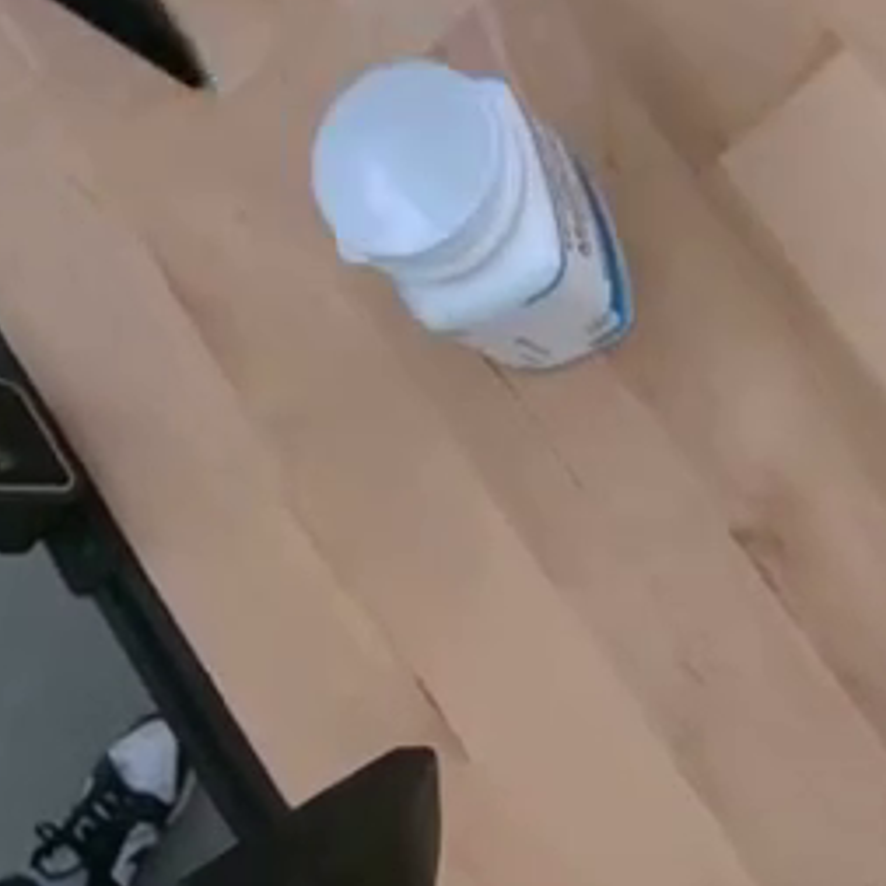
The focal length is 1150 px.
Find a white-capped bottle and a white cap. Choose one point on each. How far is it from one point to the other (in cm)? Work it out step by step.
White-capped bottle: at (457, 197), depth ≈ 21.3 cm
White cap: at (411, 127), depth ≈ 21.6 cm
Difference across the image ≈ 1.7 cm
Depth difference = 21.6 - 21.3 = 0.3 cm
Straight-line distance = √(difference across the image² + depth difference²) = √(1.7² + 0.3²) = 1.7 cm
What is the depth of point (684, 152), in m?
0.290
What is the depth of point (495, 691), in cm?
30.8
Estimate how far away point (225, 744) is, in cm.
33.5
